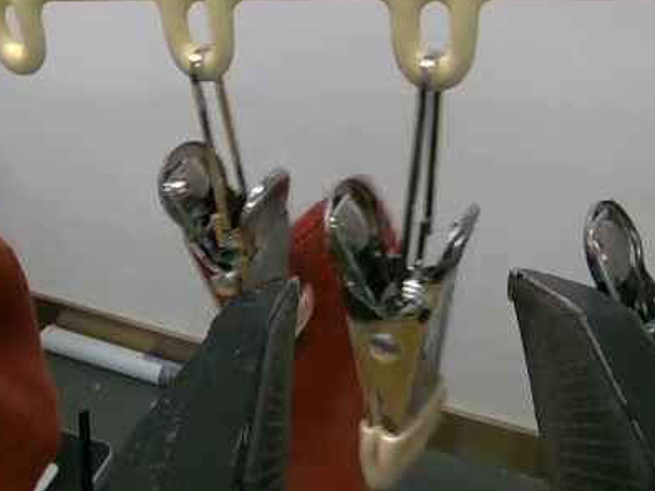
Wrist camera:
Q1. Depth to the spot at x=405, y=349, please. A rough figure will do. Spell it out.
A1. one hundred seventy-three millimetres

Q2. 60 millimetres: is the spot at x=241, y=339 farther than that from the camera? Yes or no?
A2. yes

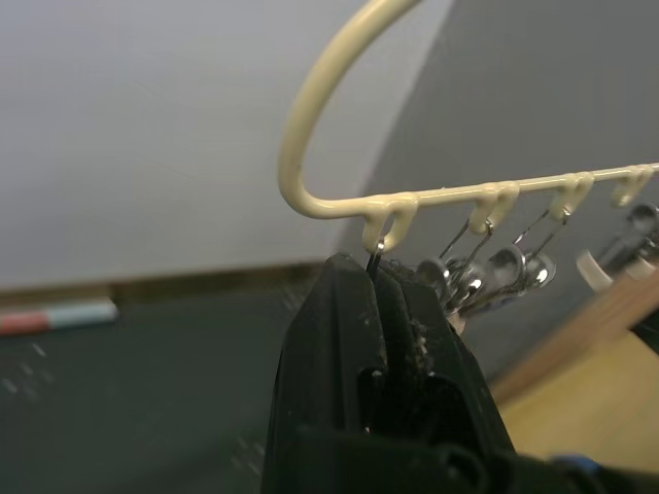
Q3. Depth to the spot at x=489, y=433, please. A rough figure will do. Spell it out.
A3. sixty-two millimetres

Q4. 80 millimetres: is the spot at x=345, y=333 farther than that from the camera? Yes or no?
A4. no

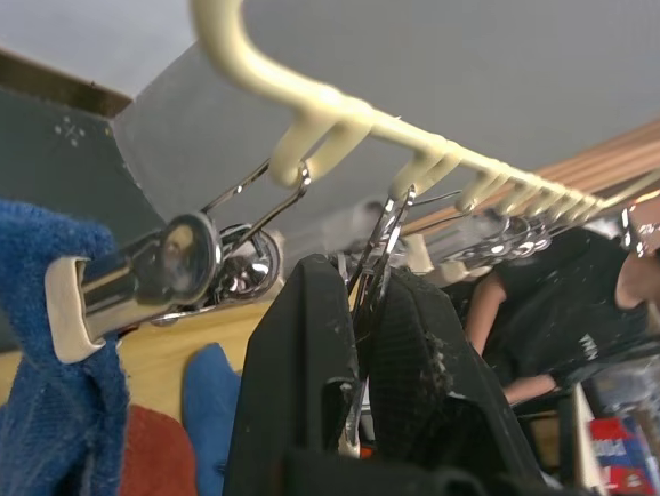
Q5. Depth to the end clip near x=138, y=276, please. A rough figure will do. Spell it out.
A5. one hundred millimetres

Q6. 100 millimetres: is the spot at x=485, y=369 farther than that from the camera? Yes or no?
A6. no

